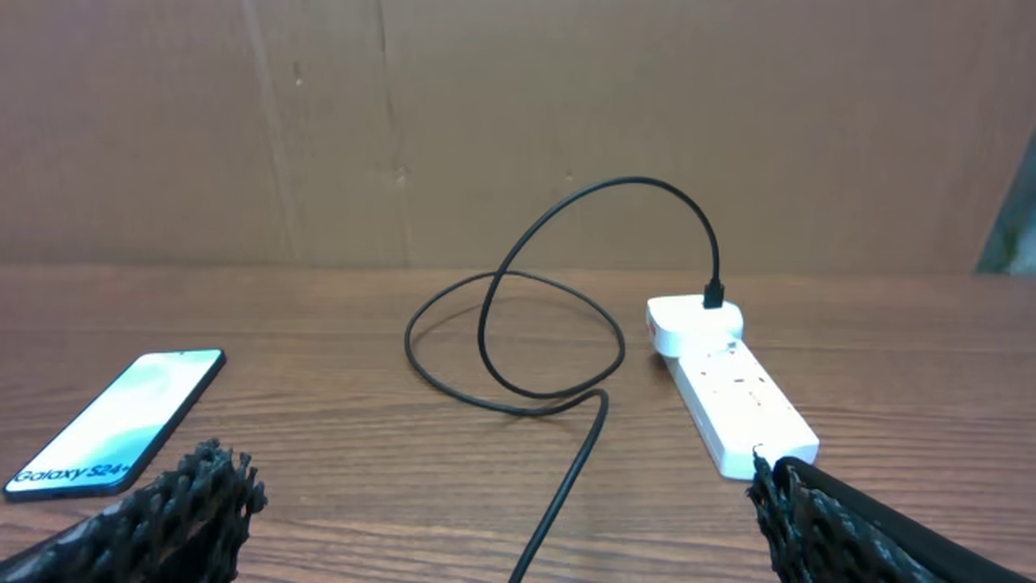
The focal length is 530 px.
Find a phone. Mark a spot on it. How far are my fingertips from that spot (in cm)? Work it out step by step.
Where the fingertips would meet: at (512, 482), depth ≈ 9.5 cm
Phone: at (112, 425), depth ≈ 37.8 cm
Forward = object depth - fingertip depth = 37.8 - 9.5 = 28.3 cm
Right of the fingertips ≈ -29.1 cm
Down from the fingertips ≈ 6.4 cm
Straight-line distance = √(forward² + right² + down²) = √(28.3² + (-29.1)² + 6.4²) = 41.1 cm
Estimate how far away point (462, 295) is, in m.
0.570
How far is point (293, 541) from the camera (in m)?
0.297
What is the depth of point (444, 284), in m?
0.597
